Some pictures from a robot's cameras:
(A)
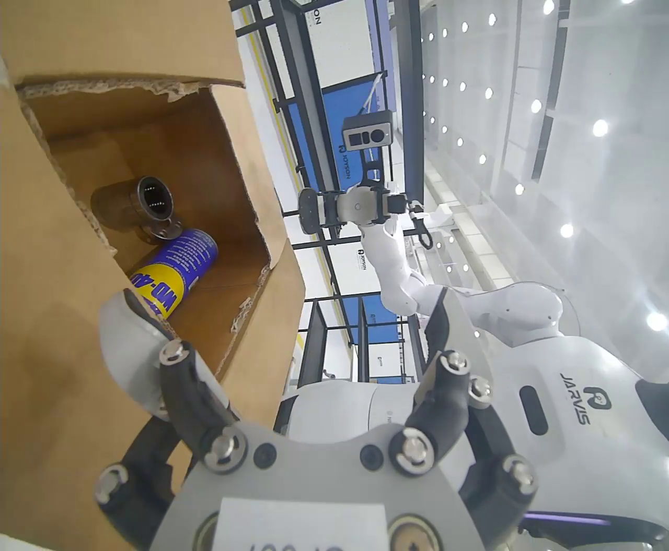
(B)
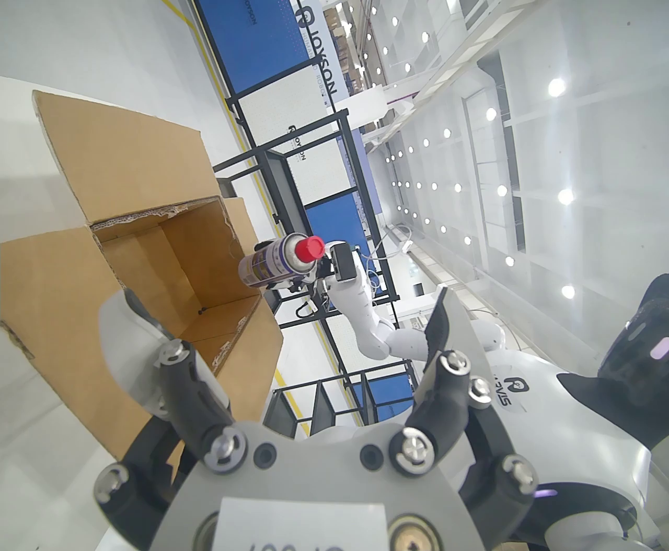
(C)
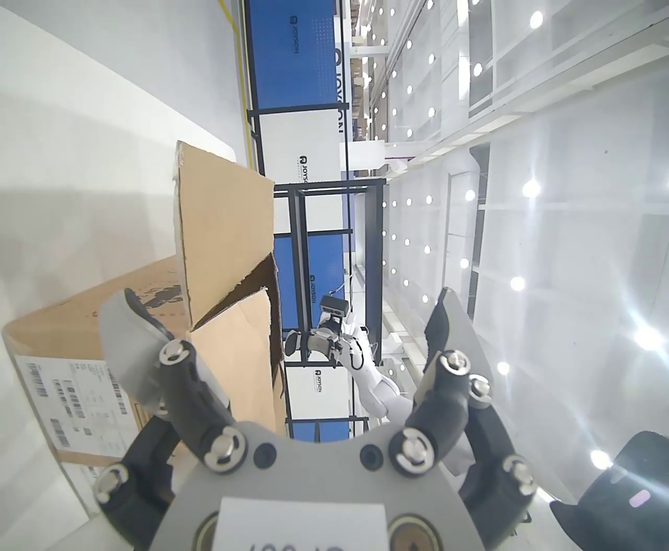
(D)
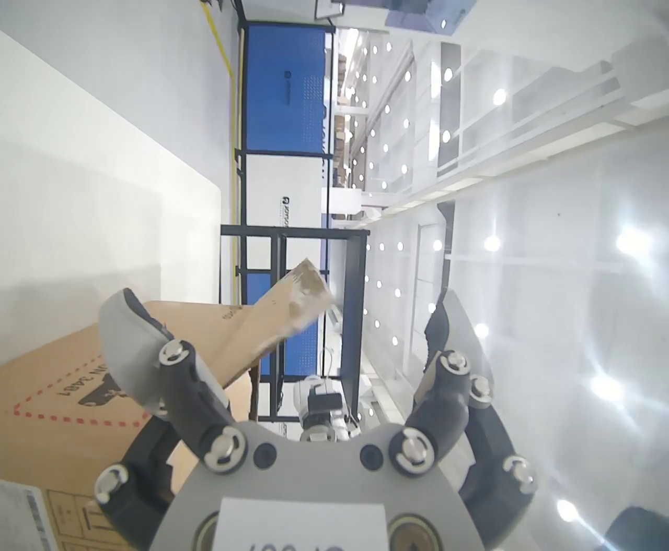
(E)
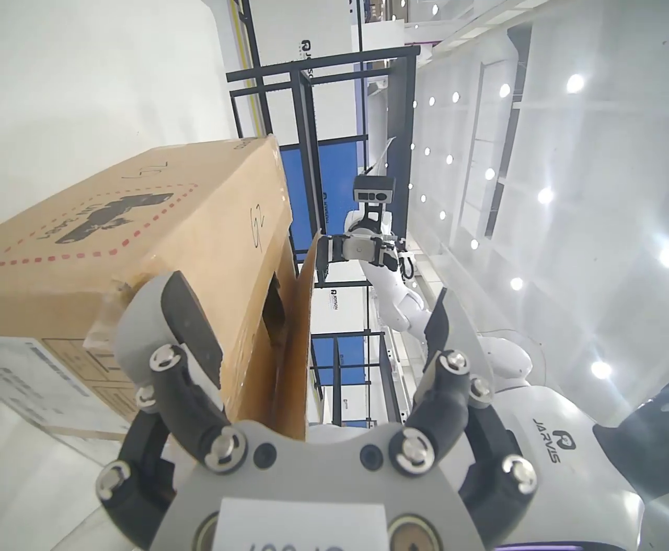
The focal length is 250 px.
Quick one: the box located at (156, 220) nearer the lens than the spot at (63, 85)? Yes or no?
yes
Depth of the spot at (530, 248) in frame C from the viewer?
3982 mm
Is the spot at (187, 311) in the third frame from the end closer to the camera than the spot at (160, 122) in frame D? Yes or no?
yes
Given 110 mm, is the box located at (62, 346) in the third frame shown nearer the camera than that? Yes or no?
no
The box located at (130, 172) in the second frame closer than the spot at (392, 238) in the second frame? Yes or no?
yes
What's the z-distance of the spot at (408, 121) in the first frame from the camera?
820 mm
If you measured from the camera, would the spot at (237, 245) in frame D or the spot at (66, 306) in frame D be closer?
the spot at (66, 306) in frame D
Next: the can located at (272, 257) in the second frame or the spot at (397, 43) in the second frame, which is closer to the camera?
the can located at (272, 257) in the second frame
